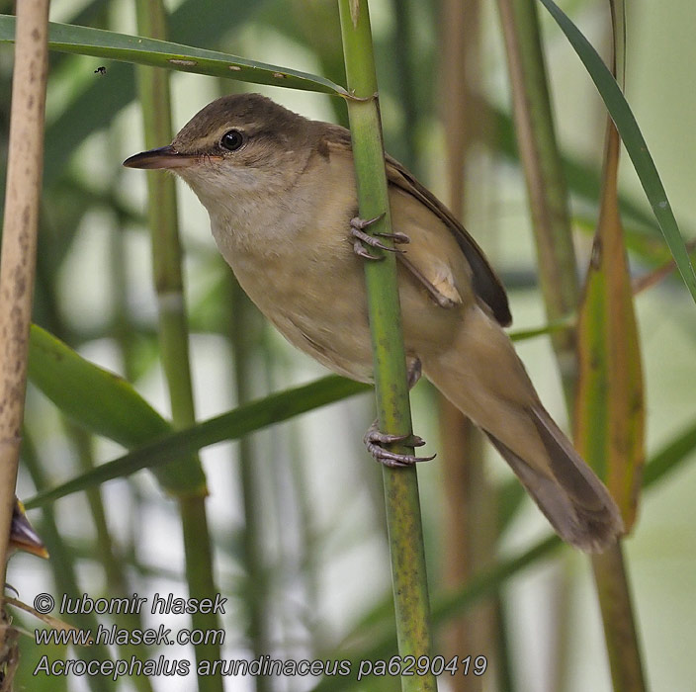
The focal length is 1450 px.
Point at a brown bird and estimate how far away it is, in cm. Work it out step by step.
Pixel: (325, 288)
Edges: (199, 114), (622, 525)
Size in the image = sqrt((622 - 199)^2 + (525 - 114)^2) = 590 px
Real size ≈ 16.0 cm
Distance = focal length * real size / size in the image = 1450 * 16.0 / 590 = 39.3 cm
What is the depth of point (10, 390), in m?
0.264
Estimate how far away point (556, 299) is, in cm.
36.5
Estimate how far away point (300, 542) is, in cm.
44.1
